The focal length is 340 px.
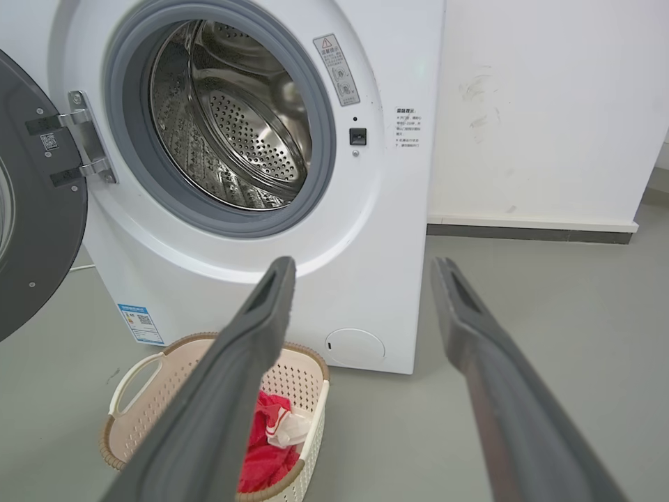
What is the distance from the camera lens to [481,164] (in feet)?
3.254

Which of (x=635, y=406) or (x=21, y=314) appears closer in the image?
(x=21, y=314)

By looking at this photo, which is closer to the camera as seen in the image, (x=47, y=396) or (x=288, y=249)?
(x=288, y=249)

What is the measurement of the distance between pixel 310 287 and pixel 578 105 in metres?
0.860

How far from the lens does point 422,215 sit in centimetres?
47.1

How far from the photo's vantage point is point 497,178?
39.45 inches

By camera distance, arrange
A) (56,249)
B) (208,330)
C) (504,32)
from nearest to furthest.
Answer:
(56,249) < (208,330) < (504,32)

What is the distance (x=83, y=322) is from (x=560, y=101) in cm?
137.7

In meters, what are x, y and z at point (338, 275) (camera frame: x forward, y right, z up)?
(0.562, 0.005, -0.039)

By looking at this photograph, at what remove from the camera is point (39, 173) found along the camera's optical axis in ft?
1.592

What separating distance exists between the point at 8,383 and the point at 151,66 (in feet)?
2.494

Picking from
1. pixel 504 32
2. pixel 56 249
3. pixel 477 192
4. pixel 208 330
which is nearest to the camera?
pixel 56 249

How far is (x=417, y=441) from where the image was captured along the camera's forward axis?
23.29 inches

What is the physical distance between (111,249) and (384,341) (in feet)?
1.715

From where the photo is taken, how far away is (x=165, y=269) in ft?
2.096

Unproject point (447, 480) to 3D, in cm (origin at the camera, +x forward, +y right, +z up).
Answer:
(53.5, 17.9, -36.7)

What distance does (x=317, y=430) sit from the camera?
1.528 feet

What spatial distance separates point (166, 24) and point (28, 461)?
0.755 meters

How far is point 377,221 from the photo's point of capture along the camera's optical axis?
1.611 ft

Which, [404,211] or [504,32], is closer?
[404,211]

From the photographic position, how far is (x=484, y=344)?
8.0cm

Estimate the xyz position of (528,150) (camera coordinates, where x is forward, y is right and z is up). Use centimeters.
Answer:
(94.2, 54.9, 28.6)

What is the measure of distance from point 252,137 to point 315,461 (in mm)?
715
